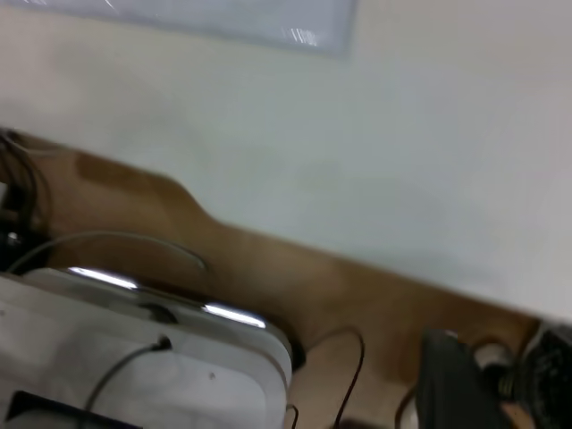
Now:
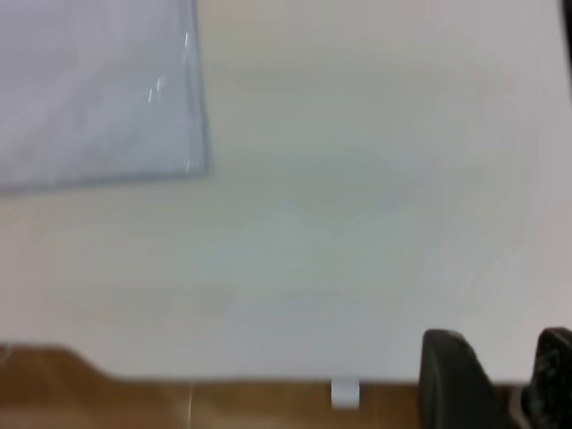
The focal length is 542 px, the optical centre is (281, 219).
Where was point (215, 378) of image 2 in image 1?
[300, 248]
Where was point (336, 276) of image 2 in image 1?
[441, 185]
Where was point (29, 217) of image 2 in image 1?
[156, 47]
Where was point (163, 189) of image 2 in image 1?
[290, 49]
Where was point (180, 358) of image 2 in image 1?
[271, 222]
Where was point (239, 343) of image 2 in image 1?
[329, 223]
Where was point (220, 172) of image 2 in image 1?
[353, 44]
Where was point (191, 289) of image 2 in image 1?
[296, 160]
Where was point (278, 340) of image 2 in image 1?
[366, 230]
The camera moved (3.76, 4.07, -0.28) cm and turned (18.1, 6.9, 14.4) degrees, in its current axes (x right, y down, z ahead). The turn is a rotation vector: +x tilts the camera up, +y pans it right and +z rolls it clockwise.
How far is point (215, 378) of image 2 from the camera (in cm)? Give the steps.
Same point in image 1: (300, 248)
Lens distortion: small
Without the rotation = (300, 248) rotated by (-18.1, -6.9, -14.4) degrees = (264, 430)
Disparity in y = 430 − 378 = 52 px
Pixels from centre = 430 − 219 = 211 px
Depth = (focal length × move down − pixels from centre × move ahead) ÷ disparity = (542 × 4.07 − 211 × (-0.28)) ÷ 52 = (2205.94 − (-59.08)) ÷ 52 = 2265.02 ÷ 52 = 43.6 cm
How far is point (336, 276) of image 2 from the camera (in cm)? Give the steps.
Same point in image 1: (441, 185)
Lens distortion: small
Without the rotation = (441, 185) rotated by (-18.1, -6.9, -14.4) degrees = (383, 325)
Disparity in y = 325 − 276 = 49 px
Pixels from centre = 325 − 219 = 106 px
Depth = (focal length × move down − pixels from centre × move ahead) ÷ disparity = (542 × 4.07 − 106 × (-0.28)) ÷ 49 = (2205.94 − (-29.68)) ÷ 49 = 2235.62 ÷ 49 = 45.6 cm
